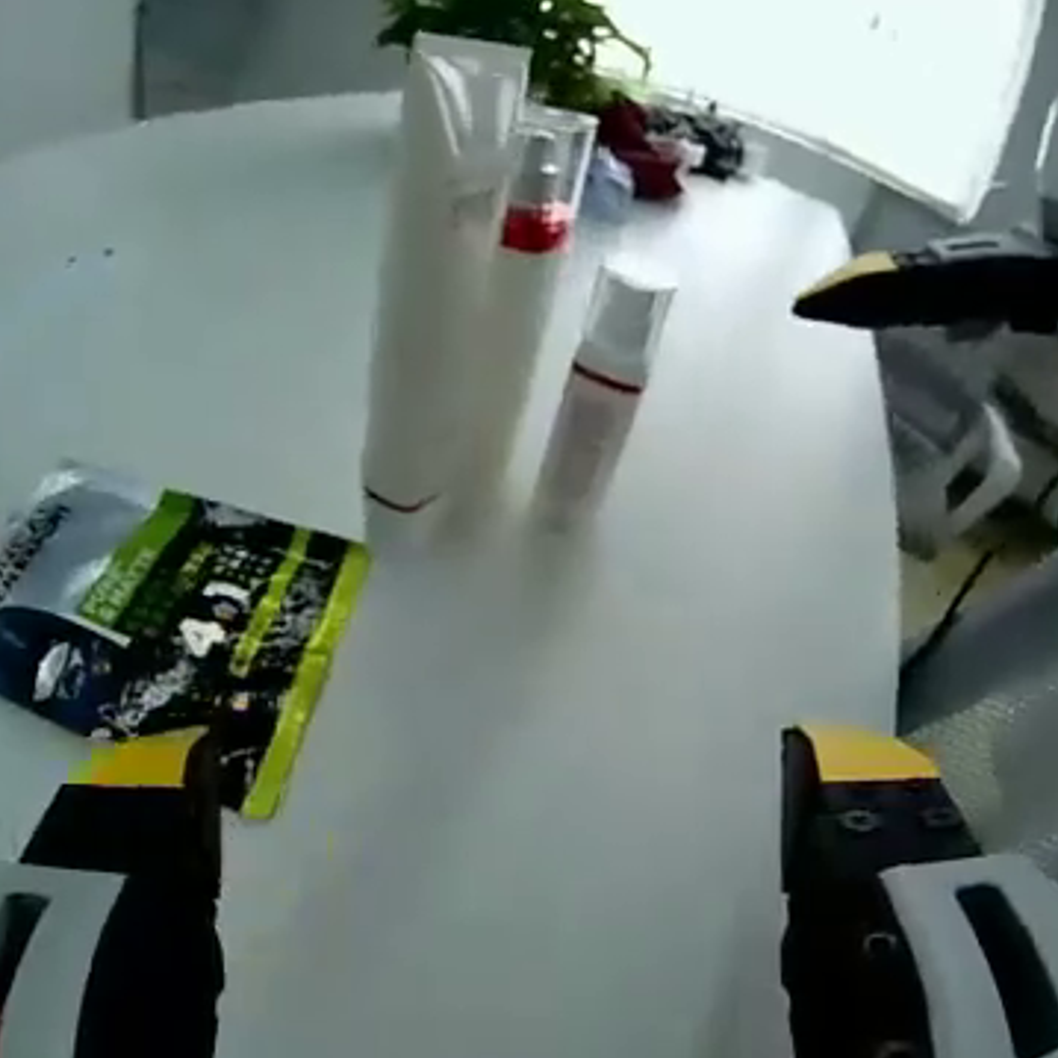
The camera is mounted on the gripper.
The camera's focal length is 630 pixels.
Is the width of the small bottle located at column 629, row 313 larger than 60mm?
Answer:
no
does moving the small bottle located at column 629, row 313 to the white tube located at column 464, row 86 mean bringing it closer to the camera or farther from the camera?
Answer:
closer
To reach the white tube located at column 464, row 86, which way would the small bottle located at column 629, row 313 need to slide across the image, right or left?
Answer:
left
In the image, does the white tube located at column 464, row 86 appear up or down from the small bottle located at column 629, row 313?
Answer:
up
